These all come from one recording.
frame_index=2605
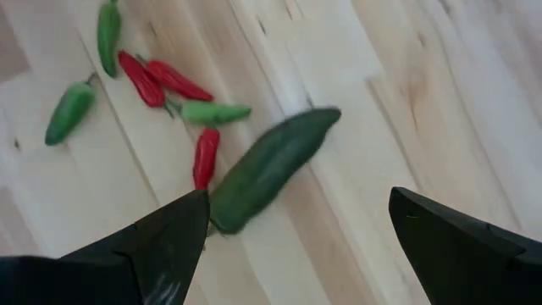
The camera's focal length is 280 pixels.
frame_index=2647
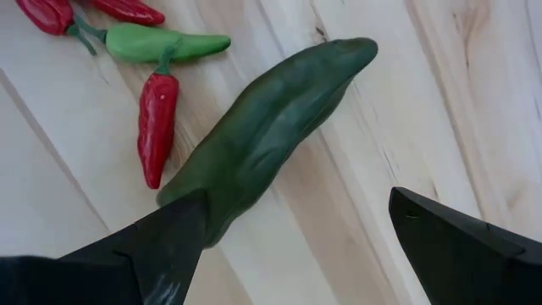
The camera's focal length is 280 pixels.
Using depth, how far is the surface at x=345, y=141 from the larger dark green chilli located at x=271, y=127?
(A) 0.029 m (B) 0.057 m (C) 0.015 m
(B) 0.057 m
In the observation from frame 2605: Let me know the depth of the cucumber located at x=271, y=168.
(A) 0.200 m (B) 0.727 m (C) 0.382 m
(A) 0.200 m
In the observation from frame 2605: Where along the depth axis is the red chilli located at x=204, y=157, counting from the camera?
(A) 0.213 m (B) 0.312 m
(A) 0.213 m
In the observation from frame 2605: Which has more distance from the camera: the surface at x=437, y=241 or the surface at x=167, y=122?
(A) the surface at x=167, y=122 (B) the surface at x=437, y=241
(A) the surface at x=167, y=122
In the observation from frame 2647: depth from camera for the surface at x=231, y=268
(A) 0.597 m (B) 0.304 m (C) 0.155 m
(C) 0.155 m
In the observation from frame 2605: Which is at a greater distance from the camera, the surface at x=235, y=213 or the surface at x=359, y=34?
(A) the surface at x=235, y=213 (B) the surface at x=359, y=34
(B) the surface at x=359, y=34
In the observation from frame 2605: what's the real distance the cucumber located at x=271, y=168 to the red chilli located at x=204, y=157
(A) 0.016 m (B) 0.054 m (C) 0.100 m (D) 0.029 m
(B) 0.054 m
